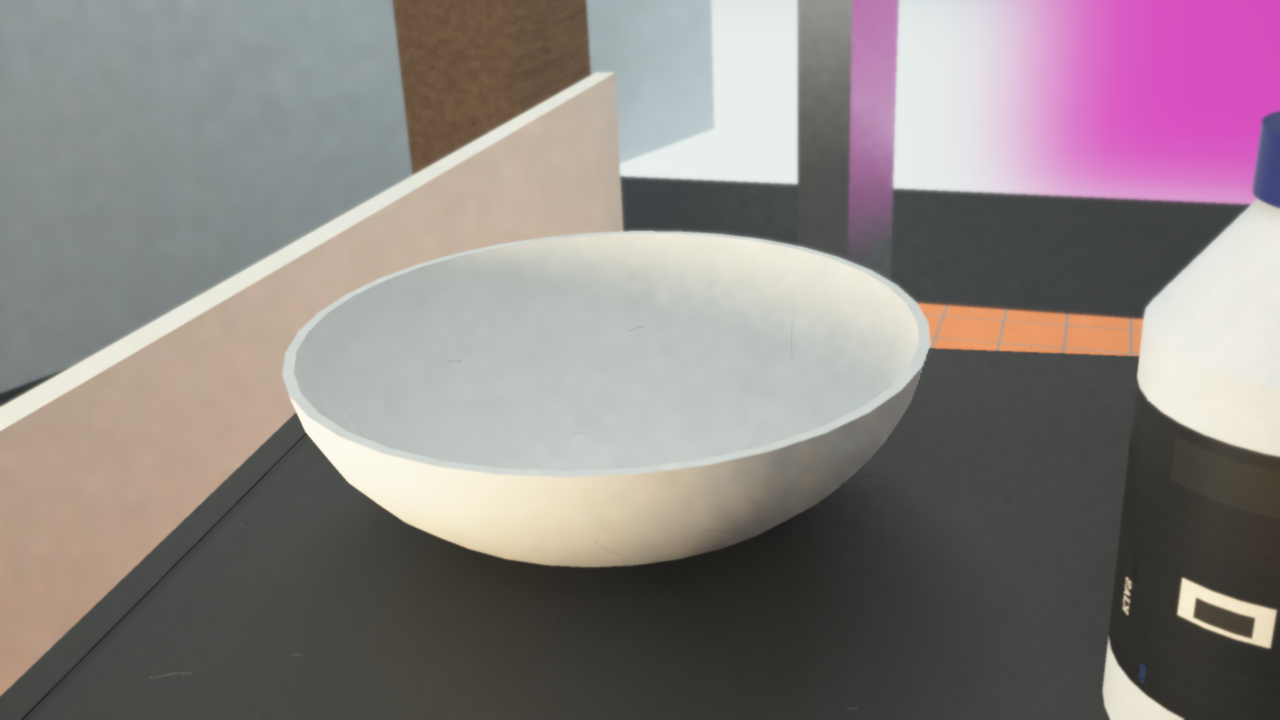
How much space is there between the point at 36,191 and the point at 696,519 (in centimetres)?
346.4

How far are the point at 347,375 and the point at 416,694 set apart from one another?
11.9cm

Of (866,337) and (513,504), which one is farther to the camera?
(866,337)

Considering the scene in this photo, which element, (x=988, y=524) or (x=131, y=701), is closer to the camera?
(x=131, y=701)

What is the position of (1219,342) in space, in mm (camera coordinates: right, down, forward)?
(103, -3, 237)

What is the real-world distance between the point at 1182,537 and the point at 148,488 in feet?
1.93

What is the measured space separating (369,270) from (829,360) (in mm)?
562

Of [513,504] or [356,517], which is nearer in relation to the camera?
[513,504]

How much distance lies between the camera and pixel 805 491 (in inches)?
12.44

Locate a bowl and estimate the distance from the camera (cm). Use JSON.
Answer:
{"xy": [608, 391], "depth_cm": 43.7}

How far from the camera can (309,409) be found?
1.081 feet

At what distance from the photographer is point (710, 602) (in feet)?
1.10

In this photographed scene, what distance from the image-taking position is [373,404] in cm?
39.6

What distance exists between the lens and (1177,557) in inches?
9.97

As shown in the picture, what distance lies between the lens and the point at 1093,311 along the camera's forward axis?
358.1 cm

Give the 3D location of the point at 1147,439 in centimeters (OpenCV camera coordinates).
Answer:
(9.8, 1.5, 25.7)

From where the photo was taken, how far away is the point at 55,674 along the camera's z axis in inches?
12.51

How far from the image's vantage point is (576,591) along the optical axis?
0.34 meters
